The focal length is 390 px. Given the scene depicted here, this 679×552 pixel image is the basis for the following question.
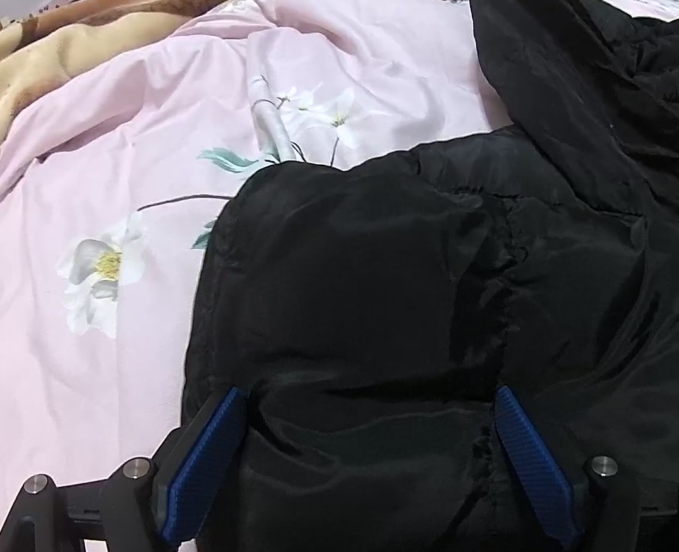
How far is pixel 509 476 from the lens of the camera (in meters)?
0.084

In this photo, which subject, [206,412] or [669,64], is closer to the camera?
[206,412]

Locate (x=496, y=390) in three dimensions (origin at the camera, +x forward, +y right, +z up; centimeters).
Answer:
(10.6, 4.7, -3.4)

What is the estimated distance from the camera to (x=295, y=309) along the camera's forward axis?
0.109m

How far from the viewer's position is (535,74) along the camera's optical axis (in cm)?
17.8

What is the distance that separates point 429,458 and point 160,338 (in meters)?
0.137

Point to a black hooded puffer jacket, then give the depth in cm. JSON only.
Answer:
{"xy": [566, 283], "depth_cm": 10.8}

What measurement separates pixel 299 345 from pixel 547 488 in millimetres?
74

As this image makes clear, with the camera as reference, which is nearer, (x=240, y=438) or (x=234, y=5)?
(x=240, y=438)

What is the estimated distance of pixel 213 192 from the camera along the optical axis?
0.722 ft

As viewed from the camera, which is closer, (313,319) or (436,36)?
(313,319)

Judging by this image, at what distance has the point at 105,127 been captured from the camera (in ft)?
1.179

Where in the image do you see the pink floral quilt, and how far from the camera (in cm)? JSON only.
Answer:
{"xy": [93, 219], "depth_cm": 25.7}

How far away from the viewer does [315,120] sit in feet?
0.845

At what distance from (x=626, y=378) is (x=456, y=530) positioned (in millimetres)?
72

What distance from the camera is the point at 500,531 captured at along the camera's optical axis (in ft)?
0.241

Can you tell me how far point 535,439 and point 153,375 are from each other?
0.518 ft

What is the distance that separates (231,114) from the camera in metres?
0.287

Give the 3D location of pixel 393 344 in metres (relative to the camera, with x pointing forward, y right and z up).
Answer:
(0.107, 0.015, -0.019)
